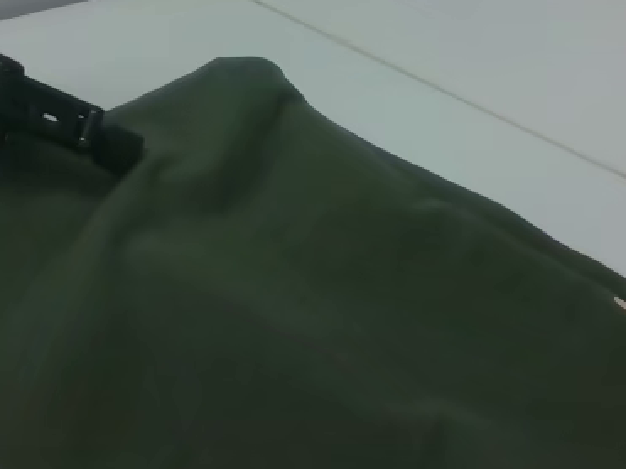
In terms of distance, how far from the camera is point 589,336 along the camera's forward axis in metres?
0.38

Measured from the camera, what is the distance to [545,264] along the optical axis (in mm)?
413

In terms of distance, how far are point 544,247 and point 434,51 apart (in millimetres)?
229

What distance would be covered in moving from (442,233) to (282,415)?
4.89 inches

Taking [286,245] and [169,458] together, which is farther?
[286,245]

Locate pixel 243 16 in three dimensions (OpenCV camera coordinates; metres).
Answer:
(-0.047, -0.150, 0.695)

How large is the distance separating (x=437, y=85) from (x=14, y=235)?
256 millimetres

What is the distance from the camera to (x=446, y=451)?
0.33m

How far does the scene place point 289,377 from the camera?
1.179 feet

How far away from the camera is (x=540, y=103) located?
1.810ft

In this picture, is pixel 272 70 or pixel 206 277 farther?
pixel 272 70

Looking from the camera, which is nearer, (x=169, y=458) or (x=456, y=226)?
(x=169, y=458)

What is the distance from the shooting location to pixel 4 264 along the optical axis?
16.95 inches

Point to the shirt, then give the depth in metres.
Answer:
(324, 331), 0.381 metres

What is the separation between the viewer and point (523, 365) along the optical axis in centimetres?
36.3

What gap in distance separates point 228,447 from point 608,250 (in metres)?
0.19

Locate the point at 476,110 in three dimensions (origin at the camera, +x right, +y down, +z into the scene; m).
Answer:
(0.086, -0.066, 0.549)

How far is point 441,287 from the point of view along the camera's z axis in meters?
0.40
